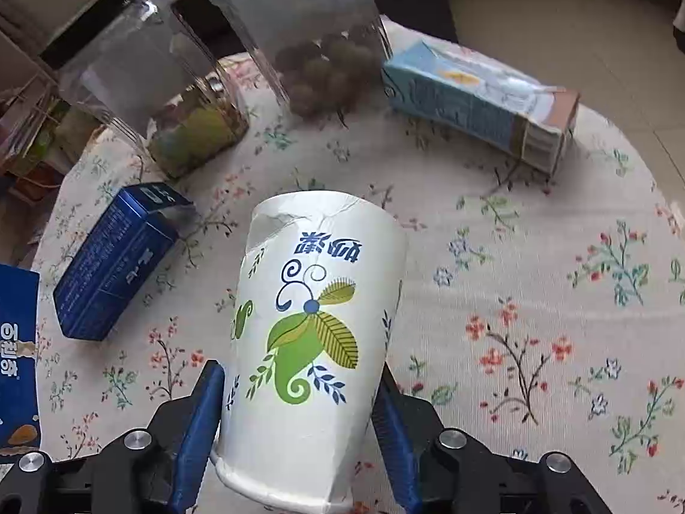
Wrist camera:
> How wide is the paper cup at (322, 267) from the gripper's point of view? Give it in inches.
1.6
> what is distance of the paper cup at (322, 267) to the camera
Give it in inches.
3.5
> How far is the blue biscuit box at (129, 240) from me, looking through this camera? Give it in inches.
9.2
